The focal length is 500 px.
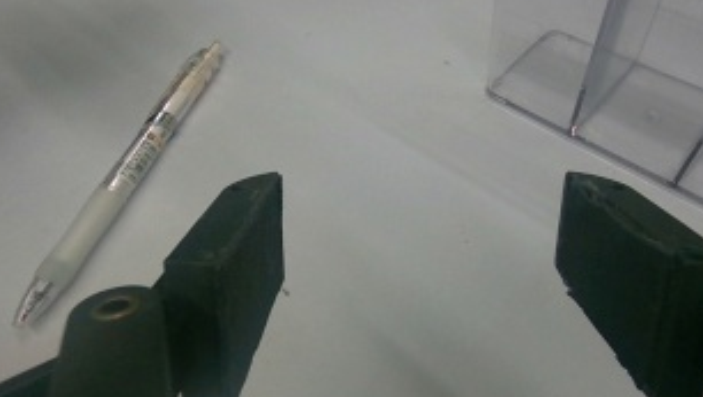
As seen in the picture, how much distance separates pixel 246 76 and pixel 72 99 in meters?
0.09

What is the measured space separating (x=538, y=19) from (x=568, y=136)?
0.05 m

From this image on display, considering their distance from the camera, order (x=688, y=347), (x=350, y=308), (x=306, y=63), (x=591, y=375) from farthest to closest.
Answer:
(x=306, y=63)
(x=350, y=308)
(x=591, y=375)
(x=688, y=347)

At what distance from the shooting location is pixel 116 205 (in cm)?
20.0

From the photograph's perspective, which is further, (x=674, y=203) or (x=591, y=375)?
(x=674, y=203)

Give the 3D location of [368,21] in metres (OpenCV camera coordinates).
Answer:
(0.009, -0.092, 0.256)

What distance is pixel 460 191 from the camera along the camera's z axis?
0.19 m

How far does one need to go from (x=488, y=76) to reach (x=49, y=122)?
204mm

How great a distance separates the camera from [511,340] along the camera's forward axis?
152 mm

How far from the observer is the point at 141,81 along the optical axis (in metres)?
0.25

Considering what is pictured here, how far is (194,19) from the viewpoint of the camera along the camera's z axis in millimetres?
277

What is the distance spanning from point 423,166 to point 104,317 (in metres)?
0.15

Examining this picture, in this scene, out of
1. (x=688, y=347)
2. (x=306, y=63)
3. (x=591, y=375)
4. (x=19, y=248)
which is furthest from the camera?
(x=306, y=63)

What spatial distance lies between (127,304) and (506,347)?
117 millimetres

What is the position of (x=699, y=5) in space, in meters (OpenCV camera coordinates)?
(0.094, -0.052, 0.128)

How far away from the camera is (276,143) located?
21.3 centimetres

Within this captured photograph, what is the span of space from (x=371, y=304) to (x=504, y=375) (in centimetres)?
4.6

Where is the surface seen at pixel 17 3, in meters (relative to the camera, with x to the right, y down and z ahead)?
(-0.204, -0.120, 0.309)

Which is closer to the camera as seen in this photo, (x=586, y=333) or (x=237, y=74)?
(x=586, y=333)

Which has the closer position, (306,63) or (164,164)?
(164,164)

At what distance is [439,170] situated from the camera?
7.63 inches

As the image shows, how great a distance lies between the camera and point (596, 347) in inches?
5.79

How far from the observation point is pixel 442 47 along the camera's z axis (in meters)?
0.24
